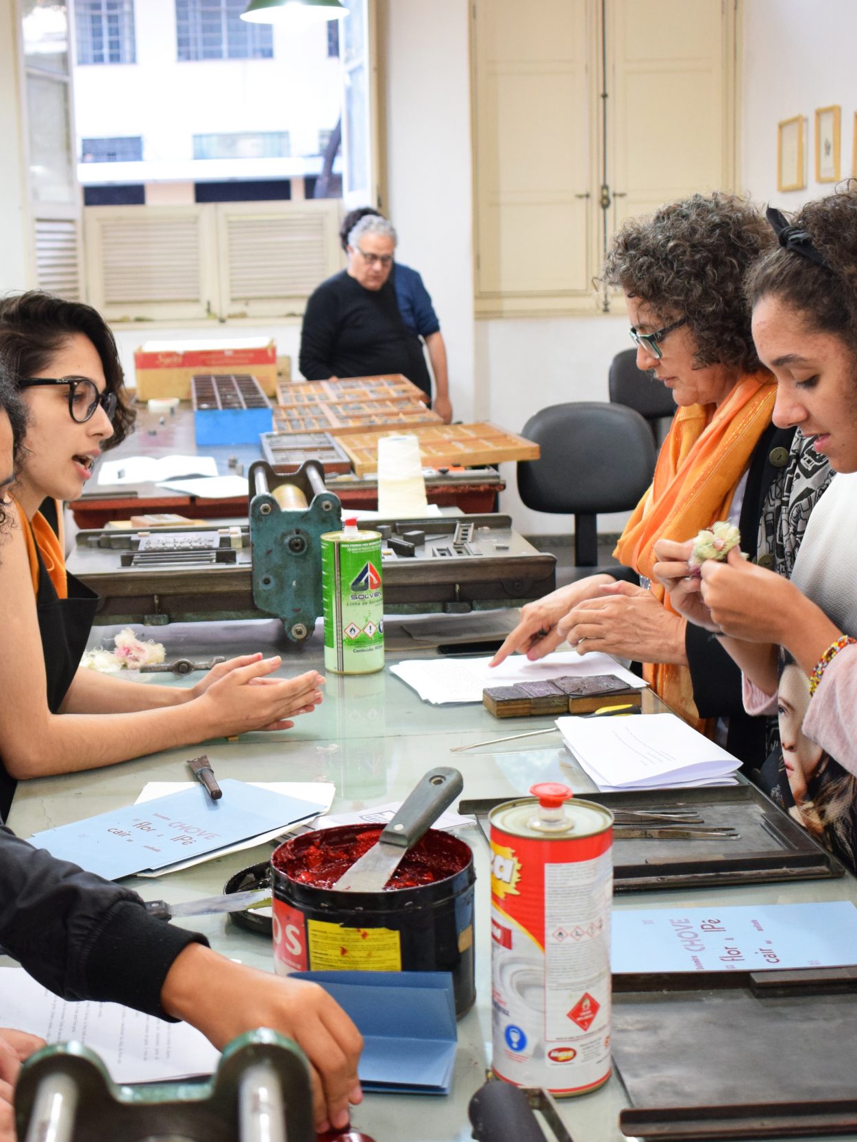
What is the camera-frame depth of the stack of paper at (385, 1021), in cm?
118.4
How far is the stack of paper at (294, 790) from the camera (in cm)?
198.0
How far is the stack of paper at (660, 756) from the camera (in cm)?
196.0
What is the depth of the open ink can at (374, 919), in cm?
119.0
